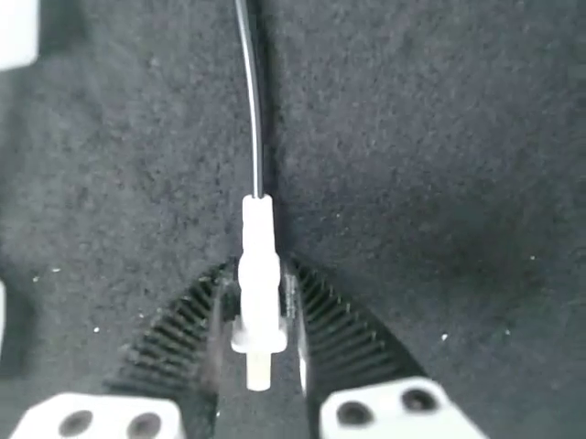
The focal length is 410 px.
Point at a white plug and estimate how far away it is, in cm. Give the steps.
Pixel: (259, 331)
Endpoints: (259, 198), (259, 390)
Size in the image = 390 - 198 = 192 px
Actual size ≈ 5.7 cm
Depth = focal length * actual size / size in the image = 410 * 5.7 / 192 = 12.2 cm
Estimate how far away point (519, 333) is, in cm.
13.1
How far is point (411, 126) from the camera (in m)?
0.106
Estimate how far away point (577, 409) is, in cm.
14.4
